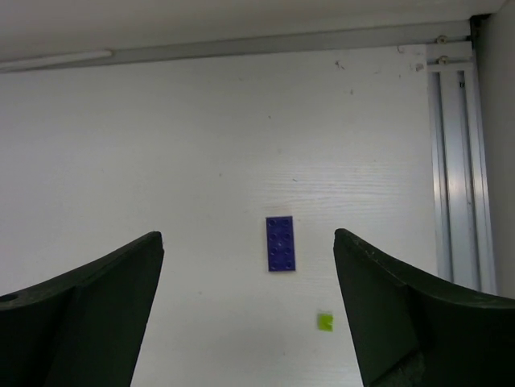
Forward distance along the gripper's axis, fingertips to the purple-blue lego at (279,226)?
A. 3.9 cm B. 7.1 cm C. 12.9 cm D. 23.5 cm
C. 12.9 cm
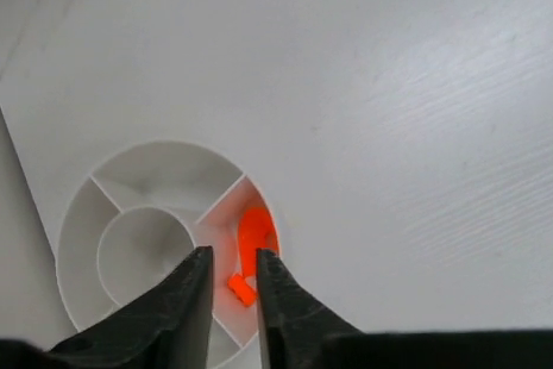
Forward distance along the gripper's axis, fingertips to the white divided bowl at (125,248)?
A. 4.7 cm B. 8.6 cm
B. 8.6 cm
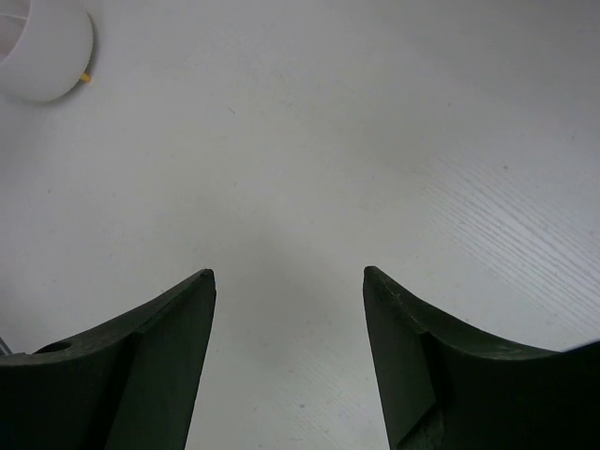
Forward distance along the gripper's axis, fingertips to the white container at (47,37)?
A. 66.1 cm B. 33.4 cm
B. 33.4 cm
